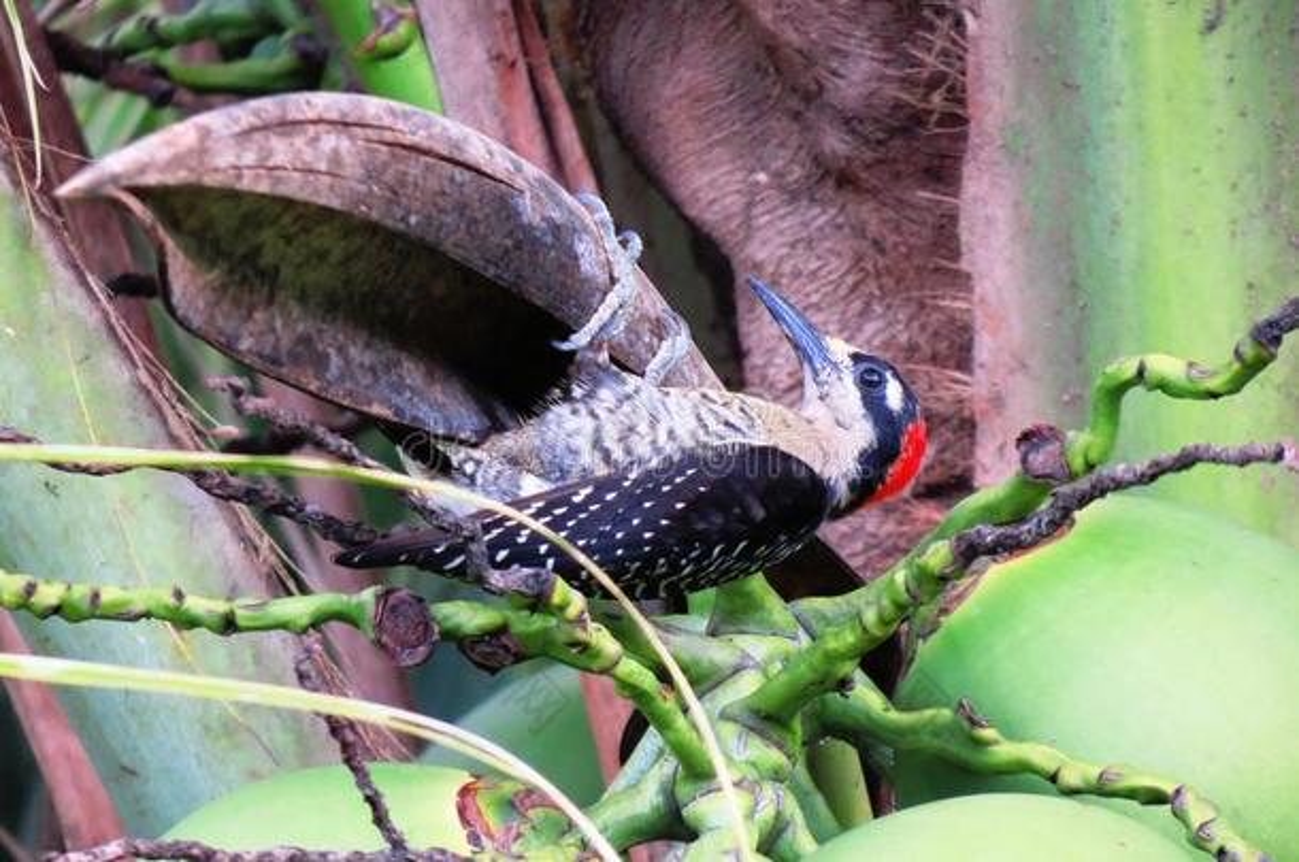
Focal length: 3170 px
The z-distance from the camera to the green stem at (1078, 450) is 0.802 m.
